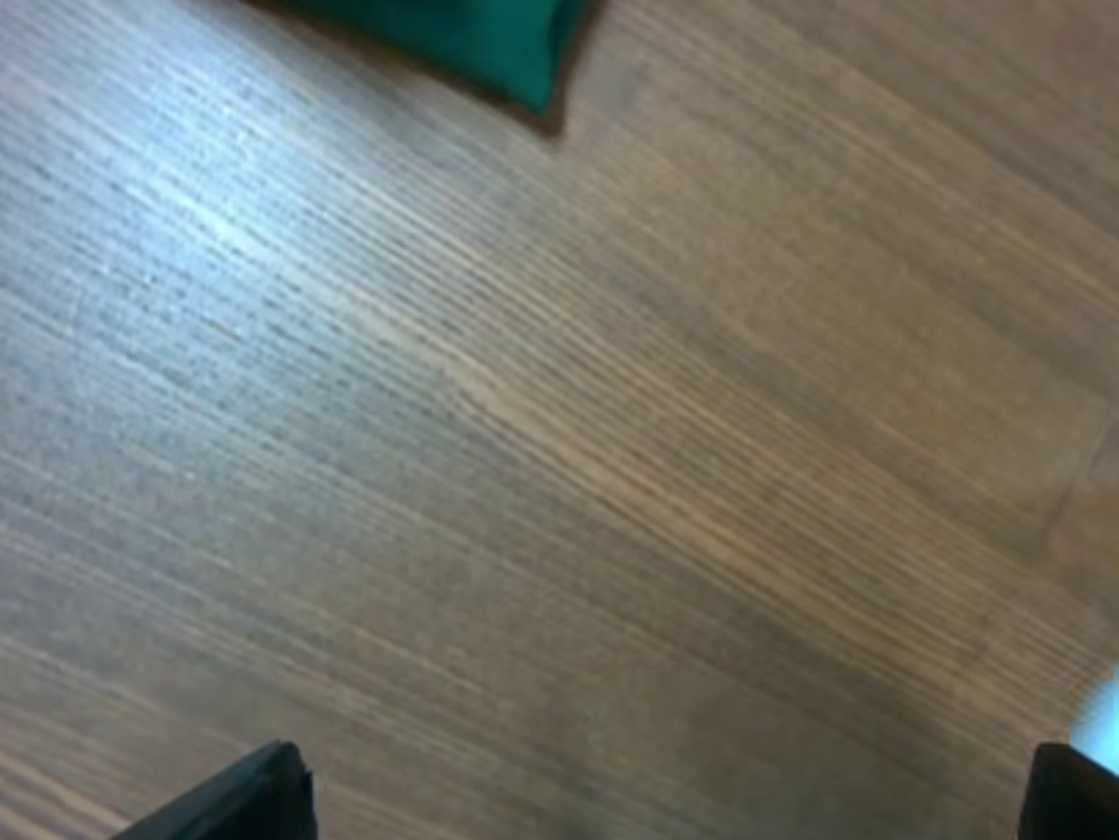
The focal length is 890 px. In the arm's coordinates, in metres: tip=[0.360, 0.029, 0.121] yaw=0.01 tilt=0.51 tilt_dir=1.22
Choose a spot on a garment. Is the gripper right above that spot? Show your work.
Garment: pixel (489, 28)
Where the gripper would land: (569, 618)
Offset right in the picture ~ -0.022 m
Offset up in the picture ~ 0.137 m
Picture right, in the arm's axes = (cos(yaw), sin(yaw)) = (cos(0.01), sin(0.01)) = (1.000, 0.010)
Picture up, in the arm's axes = (-sin(yaw), cos(yaw)) = (-0.010, 1.000)
Move = offset right * picture right + offset up * picture up = -0.022 * (1.000, 0.010) + 0.137 * (-0.010, 1.000) = (-0.023, 0.137) m
Goal = tip + move = (0.360, 0.029) + (-0.023, 0.137) = (0.337, 0.166) m
Distance to move = sqrt((-0.023)**2 + 0.137**2) = 0.139 m
Lined up (within 0.02 m)? 0.139 >= 0.02, so no
